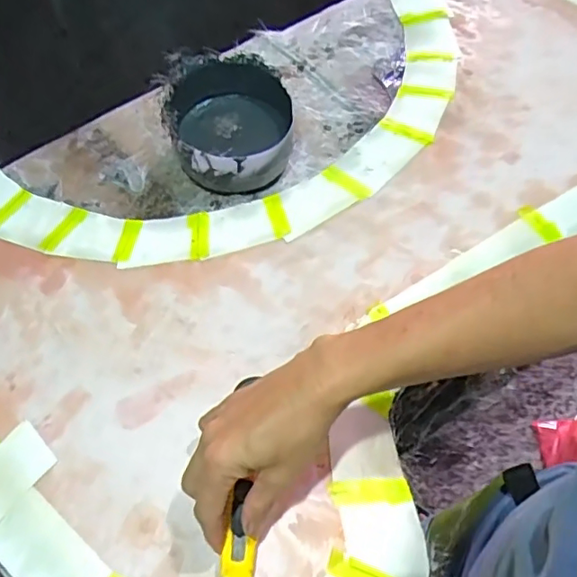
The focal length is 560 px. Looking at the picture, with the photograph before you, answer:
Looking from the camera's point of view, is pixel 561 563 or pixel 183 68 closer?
pixel 561 563

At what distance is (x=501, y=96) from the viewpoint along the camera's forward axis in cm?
62.1

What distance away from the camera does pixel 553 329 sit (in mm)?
355

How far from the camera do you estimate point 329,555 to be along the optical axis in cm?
40.9

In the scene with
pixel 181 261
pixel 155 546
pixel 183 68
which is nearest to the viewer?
pixel 155 546

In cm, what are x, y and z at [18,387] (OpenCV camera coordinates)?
(-23.1, 8.5, 47.6)

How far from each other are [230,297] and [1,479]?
0.774 feet

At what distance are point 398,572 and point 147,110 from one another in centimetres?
71.0

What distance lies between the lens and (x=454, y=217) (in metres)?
0.549

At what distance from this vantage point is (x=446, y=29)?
669 millimetres

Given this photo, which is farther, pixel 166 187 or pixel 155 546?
pixel 166 187

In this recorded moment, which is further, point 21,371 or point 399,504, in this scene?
point 21,371

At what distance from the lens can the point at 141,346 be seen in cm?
49.1

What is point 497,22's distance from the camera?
67.3 cm

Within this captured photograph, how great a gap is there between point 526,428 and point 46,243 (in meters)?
1.178

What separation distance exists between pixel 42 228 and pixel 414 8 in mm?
517

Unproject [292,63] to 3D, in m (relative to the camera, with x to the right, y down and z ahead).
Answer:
(0.006, -0.356, 0.881)

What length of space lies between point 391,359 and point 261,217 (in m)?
0.251

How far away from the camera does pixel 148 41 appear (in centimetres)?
126.7

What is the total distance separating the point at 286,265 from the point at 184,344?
12.1 centimetres

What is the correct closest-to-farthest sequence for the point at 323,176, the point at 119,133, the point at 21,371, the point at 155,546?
the point at 155,546 < the point at 21,371 < the point at 323,176 < the point at 119,133

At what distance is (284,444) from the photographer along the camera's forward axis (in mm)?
358

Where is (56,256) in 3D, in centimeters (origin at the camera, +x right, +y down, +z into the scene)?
(-22.6, -3.1, 54.1)
